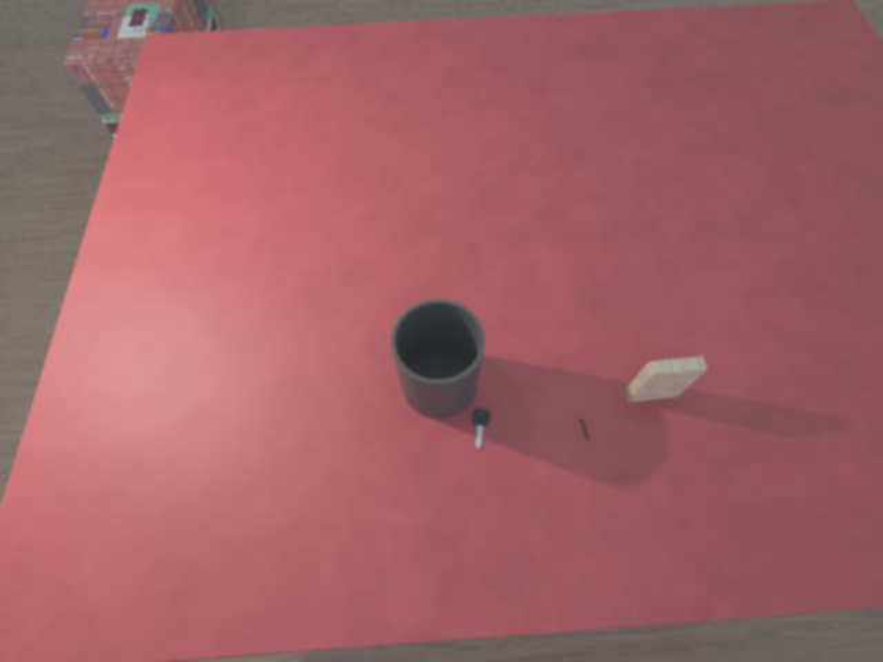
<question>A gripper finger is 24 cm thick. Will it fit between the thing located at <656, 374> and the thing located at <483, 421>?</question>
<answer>No.</answer>
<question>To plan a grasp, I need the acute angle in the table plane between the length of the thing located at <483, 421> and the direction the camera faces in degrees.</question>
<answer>9</answer>
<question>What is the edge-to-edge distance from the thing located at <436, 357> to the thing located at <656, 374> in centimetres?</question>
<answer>18</answer>
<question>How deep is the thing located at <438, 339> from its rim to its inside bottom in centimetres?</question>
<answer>11</answer>
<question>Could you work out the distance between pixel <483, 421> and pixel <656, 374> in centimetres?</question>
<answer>20</answer>
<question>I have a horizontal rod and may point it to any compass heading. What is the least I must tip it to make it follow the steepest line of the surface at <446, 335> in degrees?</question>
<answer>89</answer>
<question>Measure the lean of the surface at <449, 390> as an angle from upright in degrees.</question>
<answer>1</answer>
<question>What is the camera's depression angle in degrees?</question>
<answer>63</answer>
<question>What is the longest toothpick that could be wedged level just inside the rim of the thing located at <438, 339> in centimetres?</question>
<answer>9</answer>
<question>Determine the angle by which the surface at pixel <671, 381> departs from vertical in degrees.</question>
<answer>0</answer>
